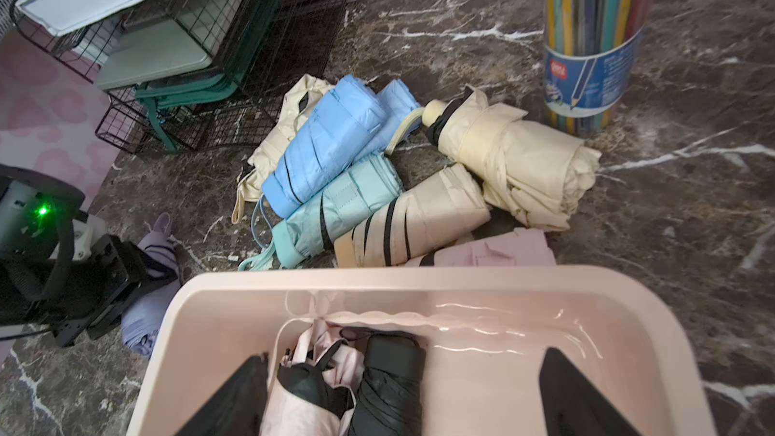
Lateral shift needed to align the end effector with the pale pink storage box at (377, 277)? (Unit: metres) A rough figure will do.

Roughly 0.01 metres to the left for the pale pink storage box at (377, 277).

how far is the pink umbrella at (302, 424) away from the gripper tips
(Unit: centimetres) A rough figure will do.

The pink umbrella at (302, 424) is 19 centimetres away.

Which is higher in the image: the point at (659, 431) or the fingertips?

In the image, the fingertips appear higher than the point at (659, 431).

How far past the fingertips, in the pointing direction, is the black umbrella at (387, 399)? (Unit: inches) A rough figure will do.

Looks like 4 inches.

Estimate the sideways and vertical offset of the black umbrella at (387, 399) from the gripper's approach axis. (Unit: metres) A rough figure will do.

To center the black umbrella at (387, 399) on the tool axis, the gripper moves 0.01 metres to the left and 0.16 metres down.

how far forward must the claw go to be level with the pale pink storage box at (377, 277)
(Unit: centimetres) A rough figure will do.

Around 8 centimetres forward.

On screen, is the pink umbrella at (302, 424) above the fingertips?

No.

